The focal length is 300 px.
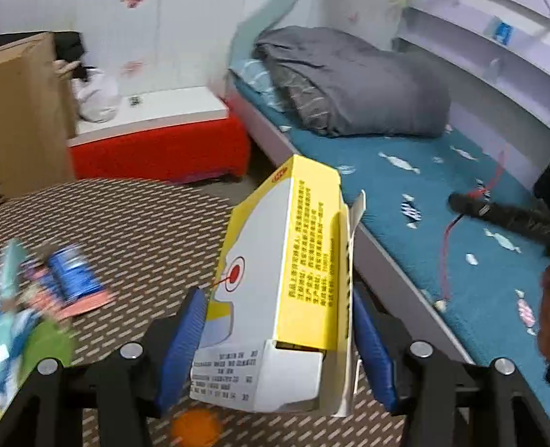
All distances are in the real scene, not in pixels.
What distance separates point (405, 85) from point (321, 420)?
1.29 meters

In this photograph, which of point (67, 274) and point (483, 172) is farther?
point (483, 172)

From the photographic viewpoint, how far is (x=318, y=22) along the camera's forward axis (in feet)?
4.51

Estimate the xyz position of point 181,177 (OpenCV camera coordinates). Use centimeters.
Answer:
(-41.9, -20.4, 129.2)

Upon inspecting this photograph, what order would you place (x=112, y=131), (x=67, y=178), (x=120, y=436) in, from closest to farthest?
1. (x=120, y=436)
2. (x=67, y=178)
3. (x=112, y=131)

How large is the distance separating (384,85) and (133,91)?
3.712 feet

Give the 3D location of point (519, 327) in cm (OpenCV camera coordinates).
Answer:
(67.8, 29.4, 59.2)

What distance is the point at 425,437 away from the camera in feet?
0.14

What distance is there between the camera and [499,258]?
781 millimetres

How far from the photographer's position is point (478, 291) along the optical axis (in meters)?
0.67

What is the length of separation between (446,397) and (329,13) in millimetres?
1789

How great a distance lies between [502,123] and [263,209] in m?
1.79

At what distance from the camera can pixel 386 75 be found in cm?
108.2

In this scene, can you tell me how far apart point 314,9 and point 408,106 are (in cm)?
76.2

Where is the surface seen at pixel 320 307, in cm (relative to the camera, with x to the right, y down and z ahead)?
(1.4, 2.6, 9.1)

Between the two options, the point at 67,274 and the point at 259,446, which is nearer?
the point at 259,446

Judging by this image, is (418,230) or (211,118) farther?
(211,118)

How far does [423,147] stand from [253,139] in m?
0.79

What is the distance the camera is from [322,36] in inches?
50.03

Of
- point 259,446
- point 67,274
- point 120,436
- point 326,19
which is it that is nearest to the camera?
point 120,436

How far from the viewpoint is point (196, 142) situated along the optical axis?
120.2 cm

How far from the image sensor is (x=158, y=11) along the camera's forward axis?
100.5cm

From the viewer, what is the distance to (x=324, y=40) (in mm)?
1243
